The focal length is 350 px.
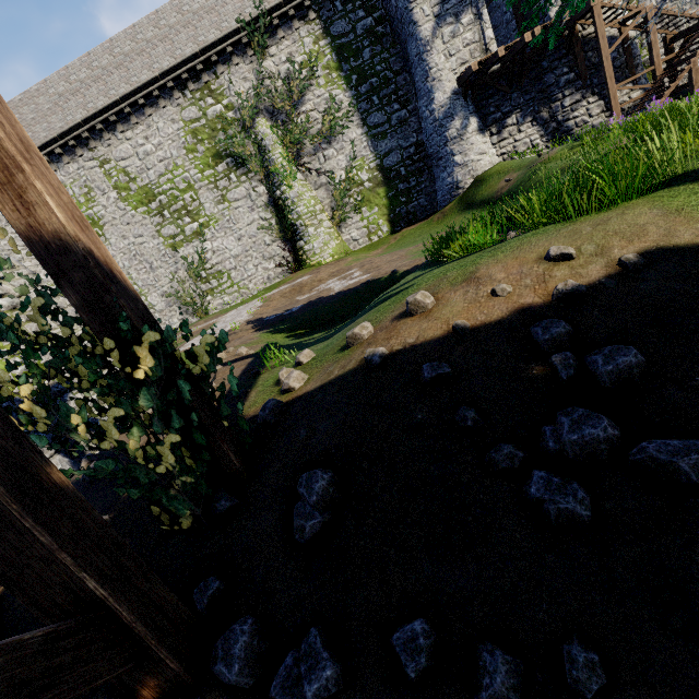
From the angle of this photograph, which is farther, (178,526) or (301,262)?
(301,262)

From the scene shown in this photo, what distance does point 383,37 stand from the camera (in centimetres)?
2033

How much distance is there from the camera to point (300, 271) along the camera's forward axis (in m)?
22.5

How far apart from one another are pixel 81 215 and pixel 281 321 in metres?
10.1

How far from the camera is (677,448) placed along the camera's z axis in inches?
68.1

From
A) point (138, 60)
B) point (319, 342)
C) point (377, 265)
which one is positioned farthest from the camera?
point (138, 60)

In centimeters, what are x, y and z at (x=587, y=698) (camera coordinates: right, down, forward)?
(92, 135, 135)

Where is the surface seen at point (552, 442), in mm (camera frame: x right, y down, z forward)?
(1181, 544, 2037)

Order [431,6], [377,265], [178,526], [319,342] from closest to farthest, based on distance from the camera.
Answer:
[178,526], [319,342], [377,265], [431,6]

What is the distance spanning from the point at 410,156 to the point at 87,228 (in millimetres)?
23602

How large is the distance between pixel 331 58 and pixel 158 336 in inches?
981

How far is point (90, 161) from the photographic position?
21.6 m

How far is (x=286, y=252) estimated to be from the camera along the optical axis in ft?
78.4

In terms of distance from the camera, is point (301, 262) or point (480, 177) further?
point (301, 262)

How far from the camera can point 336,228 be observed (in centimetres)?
2353

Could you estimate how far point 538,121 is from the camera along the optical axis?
1945cm

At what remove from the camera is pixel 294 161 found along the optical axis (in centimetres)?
2178

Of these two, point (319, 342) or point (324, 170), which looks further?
point (324, 170)

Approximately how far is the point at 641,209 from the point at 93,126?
27.8m

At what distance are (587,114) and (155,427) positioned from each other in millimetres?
25333

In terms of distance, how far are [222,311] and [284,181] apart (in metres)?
9.02

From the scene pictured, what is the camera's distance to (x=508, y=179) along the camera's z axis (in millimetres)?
15609

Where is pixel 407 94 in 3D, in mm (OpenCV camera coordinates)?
(3555, -15517, 21266)
